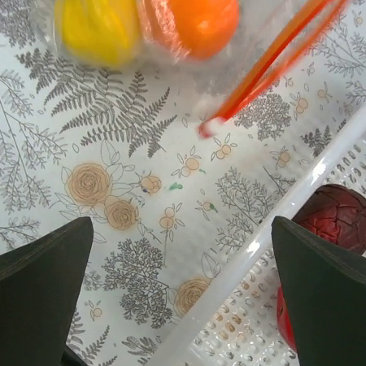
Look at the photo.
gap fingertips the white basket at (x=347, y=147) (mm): 137
